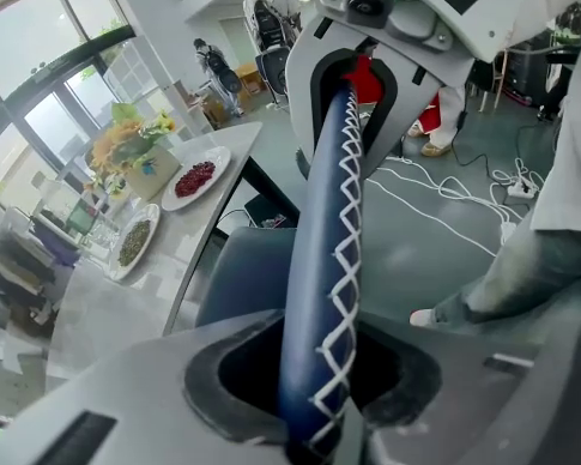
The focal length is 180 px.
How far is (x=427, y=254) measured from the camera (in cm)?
76.1

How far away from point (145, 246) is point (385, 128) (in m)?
0.336

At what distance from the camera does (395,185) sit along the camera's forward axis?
1001 millimetres

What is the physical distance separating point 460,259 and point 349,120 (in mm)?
1013

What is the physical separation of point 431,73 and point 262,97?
4.008 m

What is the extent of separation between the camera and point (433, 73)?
6.5 centimetres

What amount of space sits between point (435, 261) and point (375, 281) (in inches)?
12.52

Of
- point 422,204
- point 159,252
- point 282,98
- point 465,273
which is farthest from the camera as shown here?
point 282,98

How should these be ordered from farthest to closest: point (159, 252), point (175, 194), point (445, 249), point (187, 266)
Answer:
point (445, 249)
point (175, 194)
point (159, 252)
point (187, 266)

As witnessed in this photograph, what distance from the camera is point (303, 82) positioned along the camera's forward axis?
9.9 centimetres

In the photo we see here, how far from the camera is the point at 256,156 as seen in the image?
70.13 inches

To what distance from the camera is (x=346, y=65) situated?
0.097 m

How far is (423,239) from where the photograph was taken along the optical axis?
799mm

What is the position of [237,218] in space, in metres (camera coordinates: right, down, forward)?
(-0.406, -0.103, 1.370)

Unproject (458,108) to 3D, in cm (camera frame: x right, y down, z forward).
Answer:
(100.5, -74.2, 67.9)

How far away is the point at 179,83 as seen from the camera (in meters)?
2.492

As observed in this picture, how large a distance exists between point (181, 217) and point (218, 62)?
3.608 m

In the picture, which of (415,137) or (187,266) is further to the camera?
(415,137)

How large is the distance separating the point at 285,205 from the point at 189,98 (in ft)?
12.600

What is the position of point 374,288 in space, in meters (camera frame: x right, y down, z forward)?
(0.399, 0.275, 0.804)

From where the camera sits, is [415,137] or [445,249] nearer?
[445,249]

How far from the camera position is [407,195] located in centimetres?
93.9

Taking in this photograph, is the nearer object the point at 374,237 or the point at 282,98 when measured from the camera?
the point at 374,237
